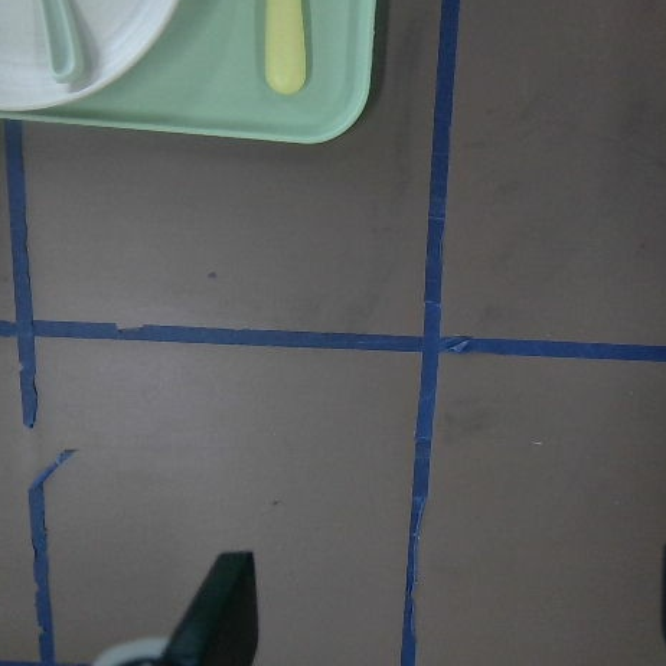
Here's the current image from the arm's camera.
The distance from the fingertips to the spoon at column 67, row 59 is 33.4 cm.
